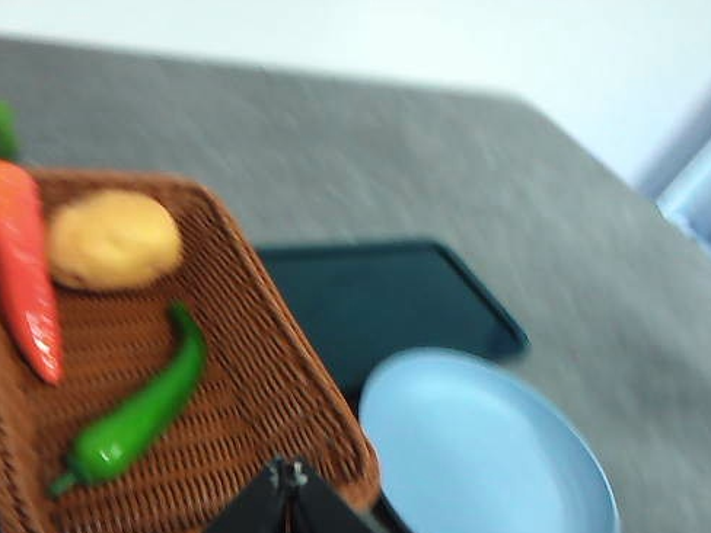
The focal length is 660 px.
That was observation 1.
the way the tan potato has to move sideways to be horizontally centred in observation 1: right.
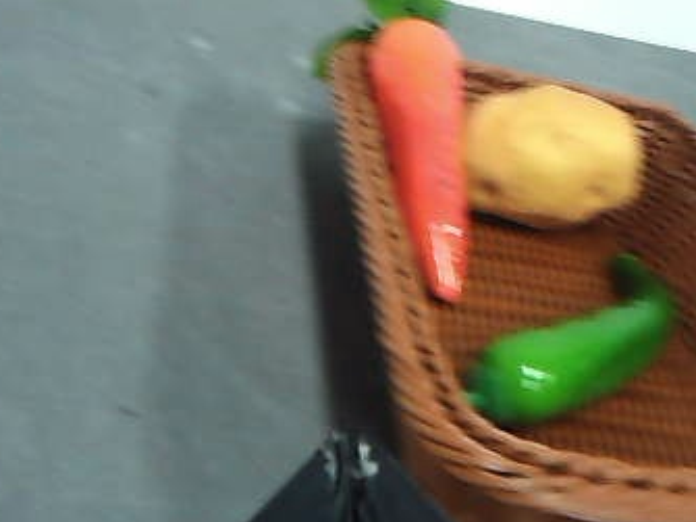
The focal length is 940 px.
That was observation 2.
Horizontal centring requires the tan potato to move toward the left.
